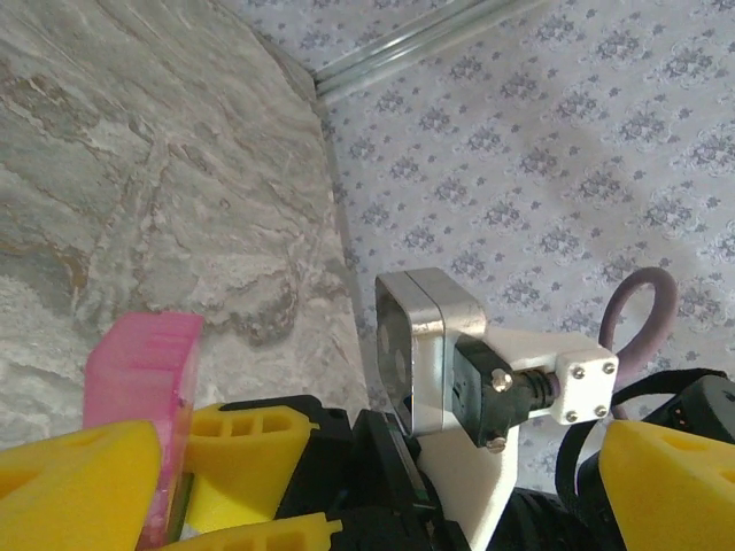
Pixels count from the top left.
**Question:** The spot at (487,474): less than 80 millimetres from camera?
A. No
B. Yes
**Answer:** A.

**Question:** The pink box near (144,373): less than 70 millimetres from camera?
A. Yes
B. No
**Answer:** B.

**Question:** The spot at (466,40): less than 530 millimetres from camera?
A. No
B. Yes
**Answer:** A.

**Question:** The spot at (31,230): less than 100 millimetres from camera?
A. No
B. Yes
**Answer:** A.

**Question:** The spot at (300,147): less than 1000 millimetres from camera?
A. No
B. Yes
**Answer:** B.

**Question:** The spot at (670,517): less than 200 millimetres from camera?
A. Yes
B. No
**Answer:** A.

